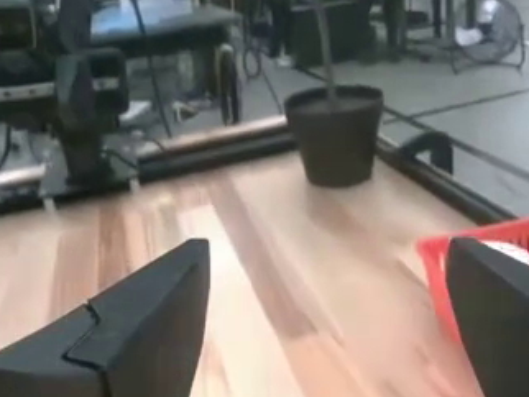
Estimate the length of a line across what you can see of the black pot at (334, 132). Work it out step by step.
True span ≈ 9.5 cm
Edges: (293, 136), (377, 136)
Span in the image = 377 - 293 = 84 px
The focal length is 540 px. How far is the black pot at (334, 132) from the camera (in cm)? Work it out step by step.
Depth = focal length · true span / span in the image = 540 · 9.5 / 84 = 61.1 cm
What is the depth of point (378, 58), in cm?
479.1
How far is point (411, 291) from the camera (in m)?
0.434
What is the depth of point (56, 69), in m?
0.471
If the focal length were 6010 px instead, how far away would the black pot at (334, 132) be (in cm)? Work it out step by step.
Depth = focal length · true span / span in the image = 6010 · 9.5 / 84 = 679.7 cm
